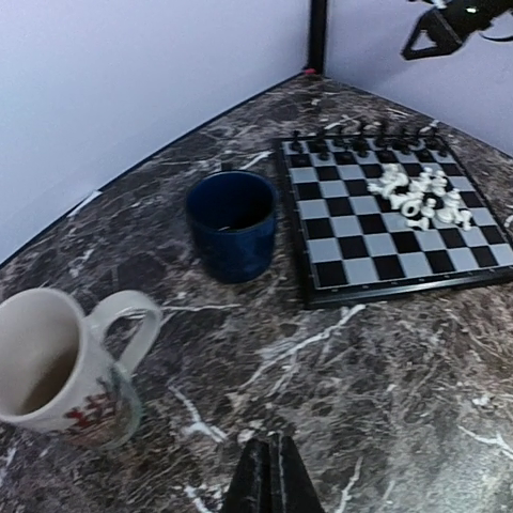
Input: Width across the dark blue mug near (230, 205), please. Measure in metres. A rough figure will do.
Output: 0.08
